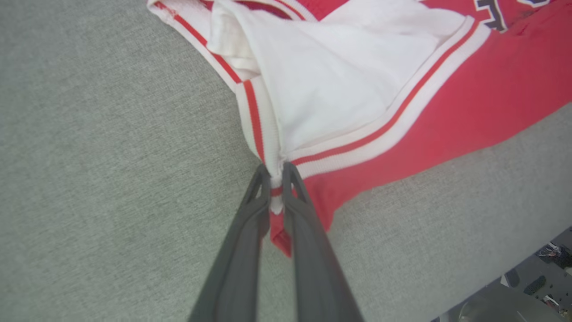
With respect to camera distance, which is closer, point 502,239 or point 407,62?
point 407,62

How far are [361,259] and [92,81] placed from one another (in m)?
0.205

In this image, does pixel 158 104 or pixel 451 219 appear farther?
pixel 451 219

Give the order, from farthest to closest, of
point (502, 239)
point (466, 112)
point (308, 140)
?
point (502, 239) → point (466, 112) → point (308, 140)

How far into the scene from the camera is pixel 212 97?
13.2 centimetres

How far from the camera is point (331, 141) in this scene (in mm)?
122

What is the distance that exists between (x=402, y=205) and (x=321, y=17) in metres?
0.132

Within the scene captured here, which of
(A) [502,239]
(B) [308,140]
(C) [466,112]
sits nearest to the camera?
(B) [308,140]

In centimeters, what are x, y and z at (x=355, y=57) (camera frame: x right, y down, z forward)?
(3.9, -5.5, 12.5)

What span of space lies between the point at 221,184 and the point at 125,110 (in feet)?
0.240

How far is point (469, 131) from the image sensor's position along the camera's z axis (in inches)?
5.62

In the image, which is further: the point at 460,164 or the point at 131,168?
the point at 460,164

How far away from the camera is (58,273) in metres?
0.125

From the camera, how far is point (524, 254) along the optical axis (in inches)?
6.60

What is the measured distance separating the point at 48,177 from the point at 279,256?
150 millimetres

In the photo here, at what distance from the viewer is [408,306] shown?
6.14 inches

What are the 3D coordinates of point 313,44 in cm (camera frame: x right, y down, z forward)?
(1.4, -5.7, 11.4)

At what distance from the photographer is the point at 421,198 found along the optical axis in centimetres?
14.7

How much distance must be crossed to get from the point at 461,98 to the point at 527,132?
71mm

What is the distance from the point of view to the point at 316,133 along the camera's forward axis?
11.5 cm

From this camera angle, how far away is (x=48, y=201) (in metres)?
0.125

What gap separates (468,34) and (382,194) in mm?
113

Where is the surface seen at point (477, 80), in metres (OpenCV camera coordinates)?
(0.124, -0.048, 0.138)
